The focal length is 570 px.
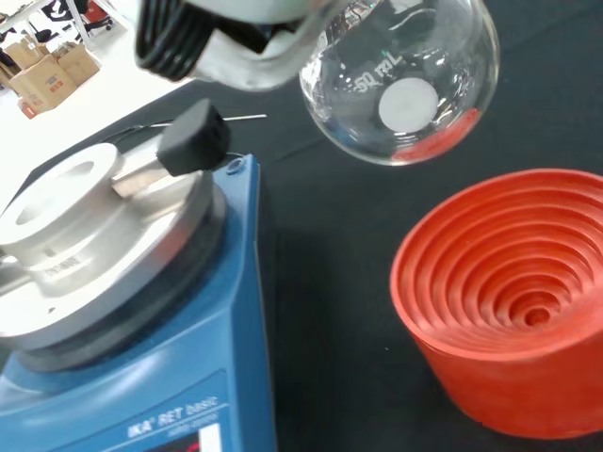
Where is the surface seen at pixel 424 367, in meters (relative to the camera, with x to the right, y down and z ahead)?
(0.054, 0.063, 0.258)

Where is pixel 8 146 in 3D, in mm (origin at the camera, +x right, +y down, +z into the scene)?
(-2605, -712, 5130)

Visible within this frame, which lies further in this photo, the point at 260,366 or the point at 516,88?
the point at 516,88

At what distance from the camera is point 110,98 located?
4.713m

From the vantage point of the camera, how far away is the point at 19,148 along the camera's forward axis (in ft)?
16.103

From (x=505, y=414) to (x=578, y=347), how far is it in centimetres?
4.1

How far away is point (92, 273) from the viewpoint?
27.5 cm

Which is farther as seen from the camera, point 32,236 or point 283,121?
point 283,121

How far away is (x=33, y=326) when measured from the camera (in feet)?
0.868

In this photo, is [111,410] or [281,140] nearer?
[111,410]

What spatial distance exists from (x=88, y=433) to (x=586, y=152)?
0.917 feet

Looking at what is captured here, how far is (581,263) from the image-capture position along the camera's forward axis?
233mm

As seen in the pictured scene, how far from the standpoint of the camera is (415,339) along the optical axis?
21.7 cm

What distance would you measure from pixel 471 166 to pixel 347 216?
83mm

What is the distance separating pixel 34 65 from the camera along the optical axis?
558.2 centimetres

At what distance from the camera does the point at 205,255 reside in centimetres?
28.9

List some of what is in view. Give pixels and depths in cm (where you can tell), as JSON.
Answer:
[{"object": "clear round-bottom flask", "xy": [399, 81]}, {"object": "blue heater", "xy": [132, 319], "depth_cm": 27.1}, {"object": "black-clothed counter", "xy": [319, 282], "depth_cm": 33.8}, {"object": "red ribbed stand", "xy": [513, 302], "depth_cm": 24.9}]

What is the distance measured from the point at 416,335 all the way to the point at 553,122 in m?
0.195
